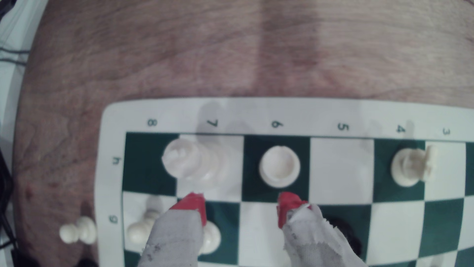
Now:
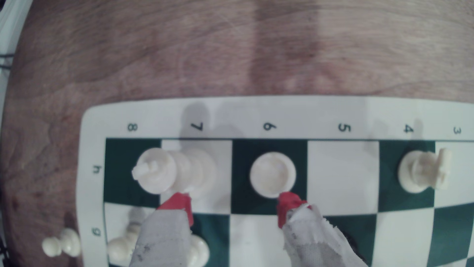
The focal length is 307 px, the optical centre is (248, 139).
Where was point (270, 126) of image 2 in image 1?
[278, 124]
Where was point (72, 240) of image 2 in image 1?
[89, 227]
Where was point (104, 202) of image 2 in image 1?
[123, 191]
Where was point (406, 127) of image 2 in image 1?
[399, 128]
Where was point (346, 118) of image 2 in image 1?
[345, 118]
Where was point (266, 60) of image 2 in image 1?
[275, 66]
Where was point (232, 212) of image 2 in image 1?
[242, 200]
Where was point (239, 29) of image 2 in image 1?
[251, 37]
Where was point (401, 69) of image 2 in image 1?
[395, 76]
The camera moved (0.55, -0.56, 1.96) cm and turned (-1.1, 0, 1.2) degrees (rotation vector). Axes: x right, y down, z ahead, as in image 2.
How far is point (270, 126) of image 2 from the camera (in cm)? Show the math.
Same point in image 1: (278, 124)
Lens distortion: small
With the camera's turn undone = (278, 124) rotated by (1.1, 0, -1.2) degrees = (278, 117)
Shift in y = 117 − 126 = -9 px, too small to triangulate
Estimated depth ≈ 15.2 cm
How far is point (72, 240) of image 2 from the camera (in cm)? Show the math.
Same point in image 1: (89, 227)
Lens distortion: too large to triangulate
Estimated depth ≈ 15.0 cm
